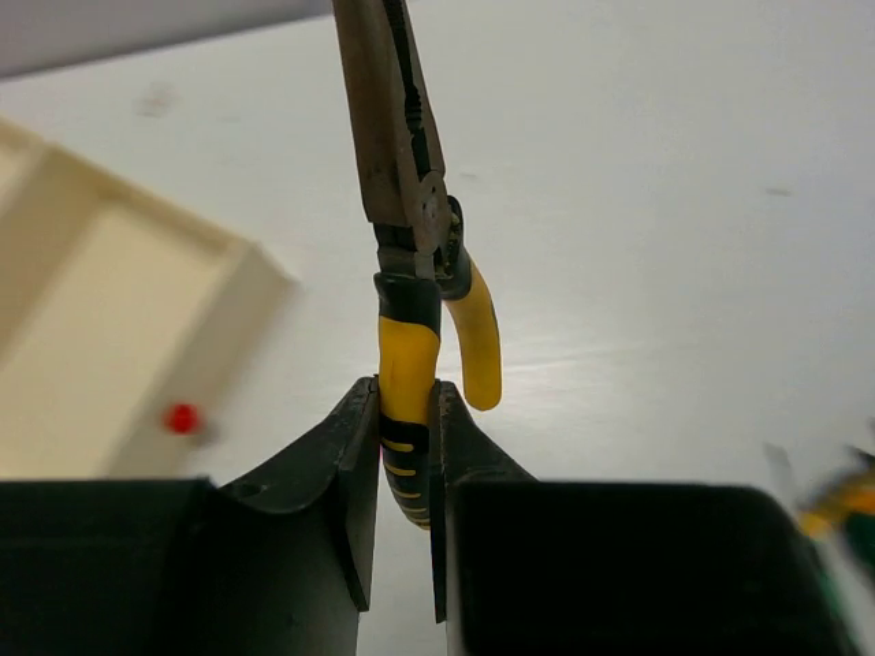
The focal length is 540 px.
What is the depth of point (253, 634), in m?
0.051
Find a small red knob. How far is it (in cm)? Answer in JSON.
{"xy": [183, 417], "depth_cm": 31.7}
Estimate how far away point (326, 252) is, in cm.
37.9
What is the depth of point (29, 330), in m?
0.382
